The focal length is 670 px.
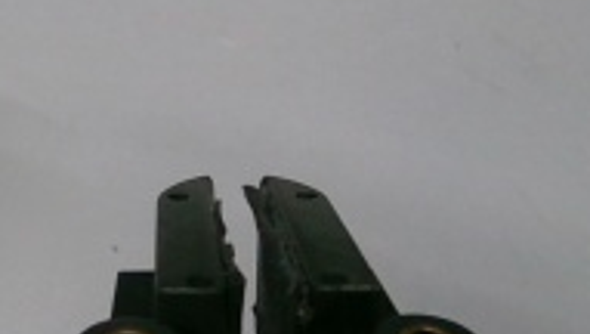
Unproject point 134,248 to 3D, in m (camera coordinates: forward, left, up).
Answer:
(0.194, 0.048, -0.024)

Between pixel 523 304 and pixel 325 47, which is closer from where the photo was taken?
pixel 523 304

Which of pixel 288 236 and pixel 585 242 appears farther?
pixel 585 242

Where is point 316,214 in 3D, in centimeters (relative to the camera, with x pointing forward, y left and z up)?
(9.3, -0.3, -0.7)

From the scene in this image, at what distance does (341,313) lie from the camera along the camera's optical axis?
0.075 meters

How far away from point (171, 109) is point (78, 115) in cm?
3.1

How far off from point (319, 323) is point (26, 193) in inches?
6.10

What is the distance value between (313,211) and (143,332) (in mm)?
33

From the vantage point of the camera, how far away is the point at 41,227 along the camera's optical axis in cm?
19.6

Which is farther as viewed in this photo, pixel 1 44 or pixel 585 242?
pixel 1 44

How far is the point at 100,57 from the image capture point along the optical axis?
0.230 m

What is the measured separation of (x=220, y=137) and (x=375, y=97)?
0.169 ft

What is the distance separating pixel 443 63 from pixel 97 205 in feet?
0.399

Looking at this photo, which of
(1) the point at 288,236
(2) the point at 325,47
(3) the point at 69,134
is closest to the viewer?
(1) the point at 288,236

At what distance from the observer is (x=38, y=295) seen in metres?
0.185

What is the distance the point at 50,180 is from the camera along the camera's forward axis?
20.4 centimetres

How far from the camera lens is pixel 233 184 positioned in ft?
0.676

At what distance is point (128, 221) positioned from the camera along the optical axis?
7.81 inches

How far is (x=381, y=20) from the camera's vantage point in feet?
0.793

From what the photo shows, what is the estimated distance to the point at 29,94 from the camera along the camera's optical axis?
0.222m

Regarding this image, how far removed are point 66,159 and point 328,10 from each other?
4.15 inches

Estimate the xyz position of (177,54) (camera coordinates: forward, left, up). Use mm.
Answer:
(232, 41, 39)

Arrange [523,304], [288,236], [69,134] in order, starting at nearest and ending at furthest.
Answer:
1. [288,236]
2. [523,304]
3. [69,134]
